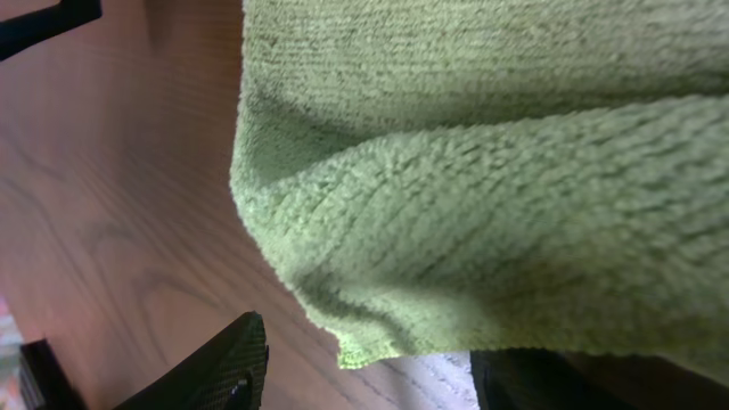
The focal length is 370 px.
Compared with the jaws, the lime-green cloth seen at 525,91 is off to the right.
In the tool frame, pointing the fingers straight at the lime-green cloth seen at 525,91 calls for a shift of 1.5 in right and 2.3 in up.
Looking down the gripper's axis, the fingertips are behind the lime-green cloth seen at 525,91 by 0.7 in.
